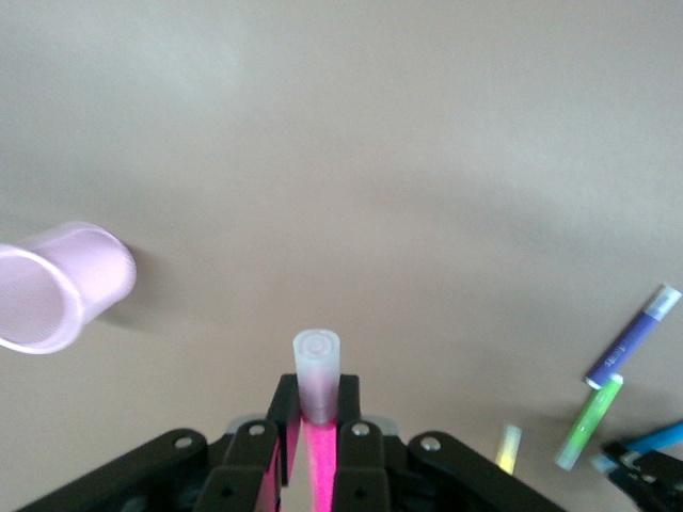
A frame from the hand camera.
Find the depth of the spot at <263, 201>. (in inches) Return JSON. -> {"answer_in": 15.8}
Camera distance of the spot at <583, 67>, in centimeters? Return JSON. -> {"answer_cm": 36.5}
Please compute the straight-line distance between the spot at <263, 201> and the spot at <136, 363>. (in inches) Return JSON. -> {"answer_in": 9.3}
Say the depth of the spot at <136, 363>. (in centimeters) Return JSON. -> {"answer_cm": 45.6}
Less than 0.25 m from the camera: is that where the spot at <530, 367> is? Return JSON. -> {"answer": false}
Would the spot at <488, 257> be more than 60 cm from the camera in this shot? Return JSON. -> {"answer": false}
